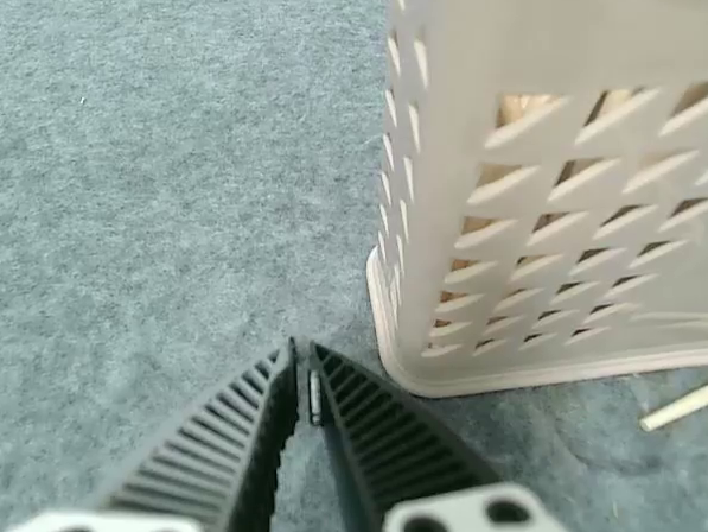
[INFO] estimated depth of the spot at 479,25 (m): 0.072
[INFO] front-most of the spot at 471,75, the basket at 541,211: spot at 471,75
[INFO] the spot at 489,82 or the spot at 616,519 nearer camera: spot at 489,82
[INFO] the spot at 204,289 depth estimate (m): 0.197
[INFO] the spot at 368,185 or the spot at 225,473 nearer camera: spot at 225,473
